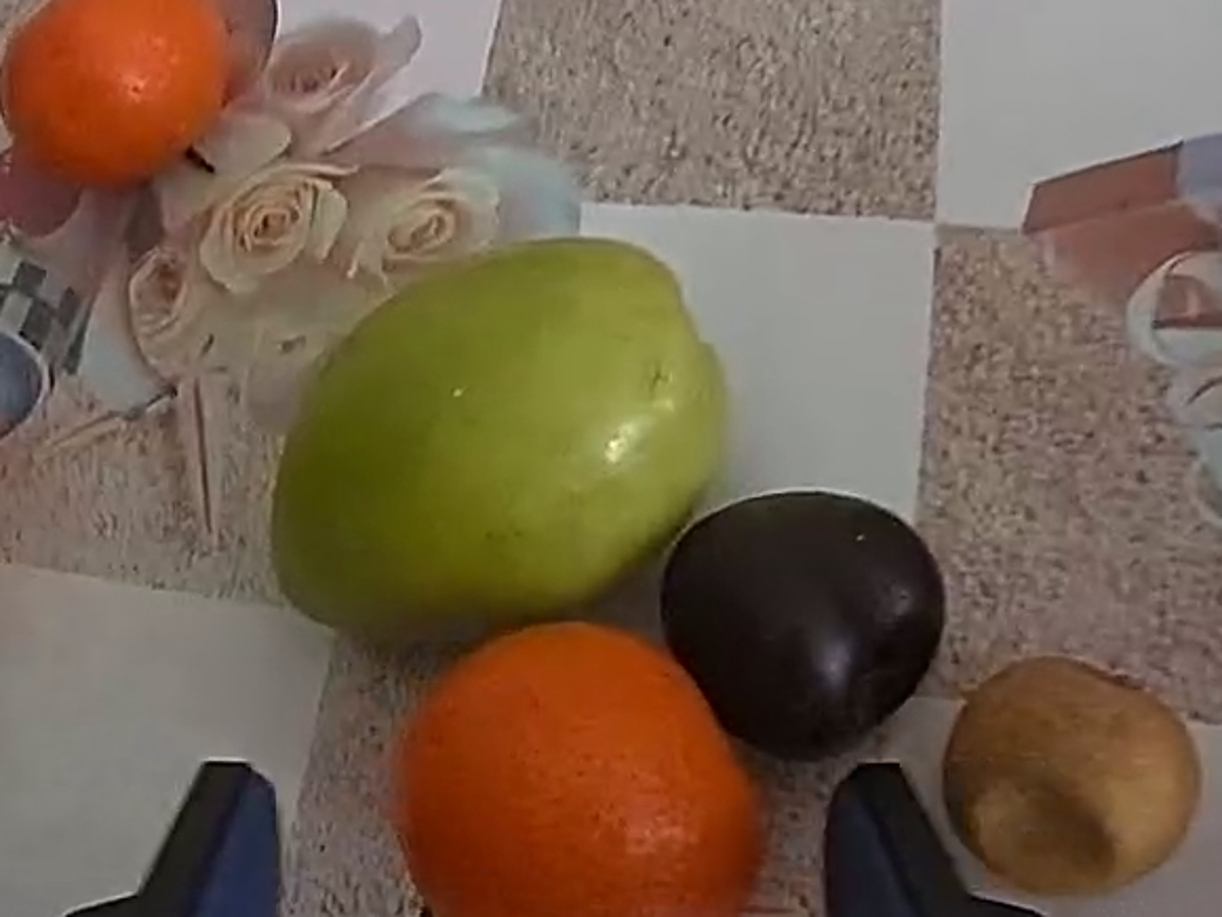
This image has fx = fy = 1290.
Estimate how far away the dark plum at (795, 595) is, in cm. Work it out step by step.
True size ≈ 2.8 cm
Edges: (730, 503), (886, 724)
Apparent size = √((886 − 730)² + (724 − 503)²) = 271 px
Depth = focal length × true size ÷ apparent size = 1290 × 2.8 ÷ 271 = 13.3 cm
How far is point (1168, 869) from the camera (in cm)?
12.3
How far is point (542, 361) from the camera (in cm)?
12.7
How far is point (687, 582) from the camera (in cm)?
12.9
